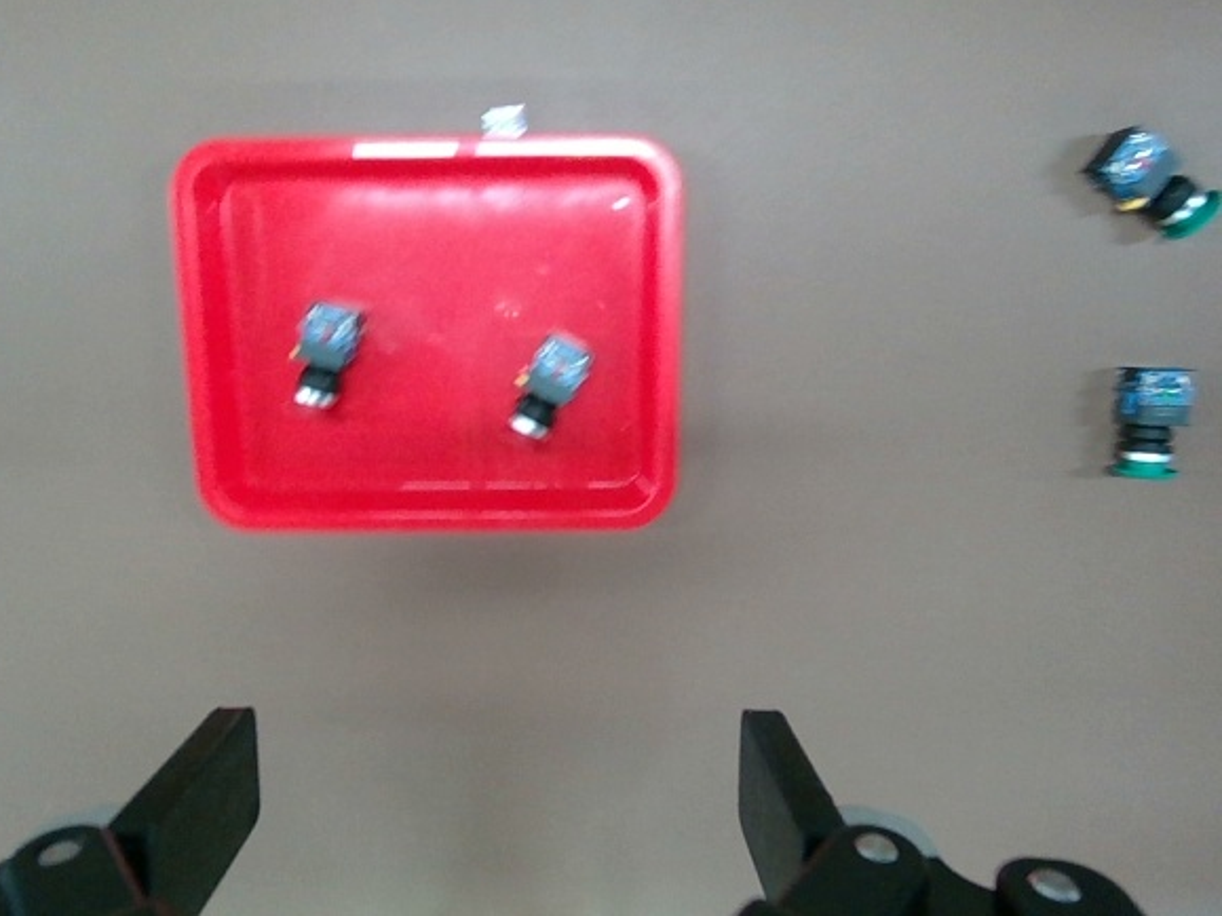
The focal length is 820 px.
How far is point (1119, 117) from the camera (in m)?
0.545
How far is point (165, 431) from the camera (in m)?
0.586
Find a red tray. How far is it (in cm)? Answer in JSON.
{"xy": [431, 473], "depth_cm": 59.1}
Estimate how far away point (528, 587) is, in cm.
60.9
